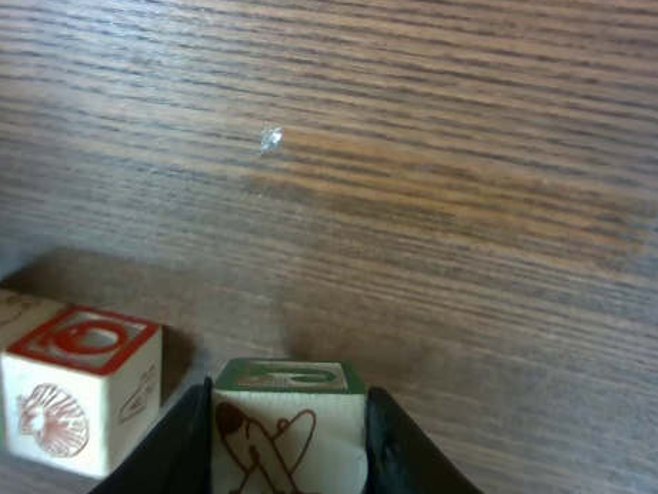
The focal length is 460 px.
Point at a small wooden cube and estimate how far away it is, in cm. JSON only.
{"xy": [287, 403], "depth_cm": 8.5}
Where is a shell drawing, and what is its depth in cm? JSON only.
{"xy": [53, 416], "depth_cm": 11.2}
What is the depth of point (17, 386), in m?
0.111
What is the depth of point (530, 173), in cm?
10.2
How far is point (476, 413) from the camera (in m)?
0.120
